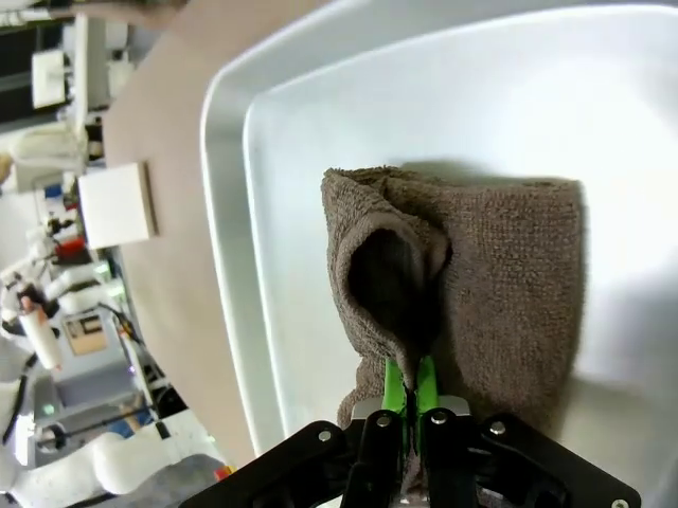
1. What distance is the spot at (297, 177) from the camera at? Reply in plain English.
Around 207 mm.
2. What distance is the spot at (551, 105) from the camera at? Reply in plain English.
Around 98 mm.
3. What distance is the spot at (515, 305) from the camera at? Reply in plain English.
Around 112 mm.
4. What distance is the spot at (638, 435) from the camera at? Reply in plain English.
Around 92 mm.
5. What distance is the spot at (480, 355) from the camera at? Reply in plain English.
Around 123 mm.
6. What distance is the spot at (50, 381) from the camera at? Reply in plain English.
Around 4360 mm.
